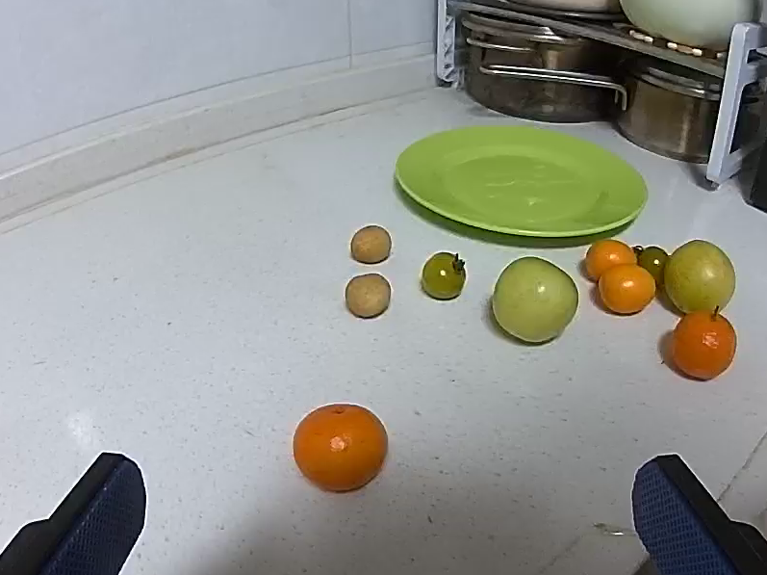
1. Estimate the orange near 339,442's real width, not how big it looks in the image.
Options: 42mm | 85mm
42mm
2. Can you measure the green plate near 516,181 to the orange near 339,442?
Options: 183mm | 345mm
345mm
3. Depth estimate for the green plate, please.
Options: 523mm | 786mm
523mm
